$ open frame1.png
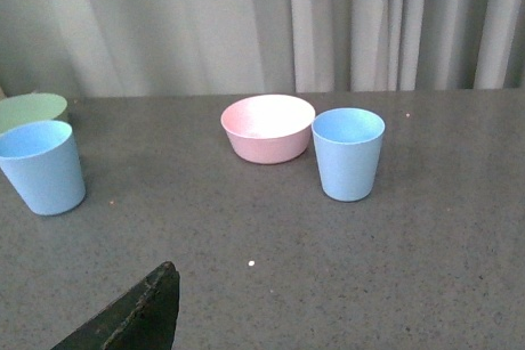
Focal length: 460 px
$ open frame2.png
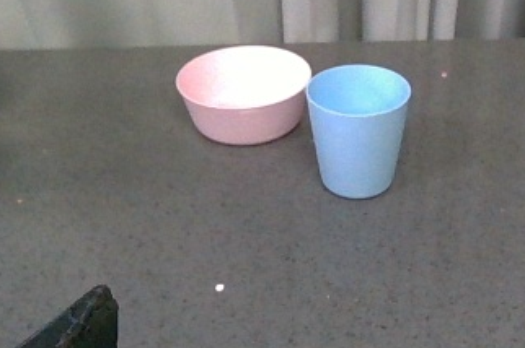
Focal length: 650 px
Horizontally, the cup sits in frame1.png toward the right.
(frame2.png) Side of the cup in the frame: right.
